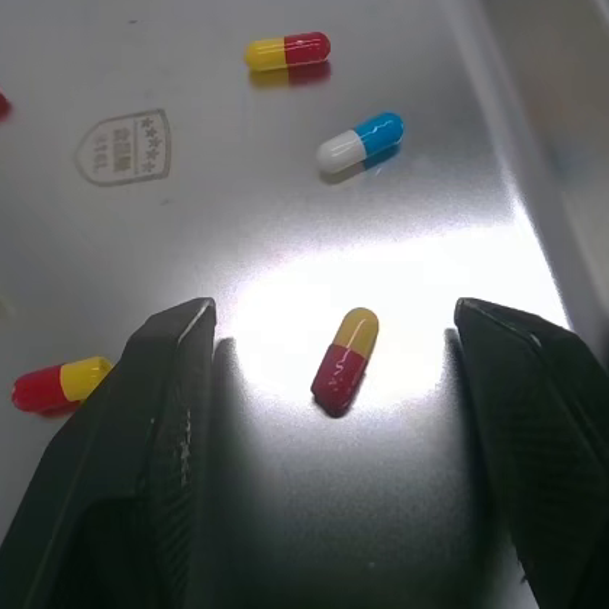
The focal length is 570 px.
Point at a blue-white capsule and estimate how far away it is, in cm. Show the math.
Pixel: (379, 134)
Opposite edges: (317, 163), (401, 124)
Span in the image = sqrt((401 - 317)**2 + (163 - 124)**2) = 93 px
Real span ~ 2.0 cm
Distance = focal length * real span / span in the image = 570 * 2.0 / 93 = 12.3 cm
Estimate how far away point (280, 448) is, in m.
0.104
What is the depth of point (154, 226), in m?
0.126
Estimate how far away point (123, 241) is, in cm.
12.5
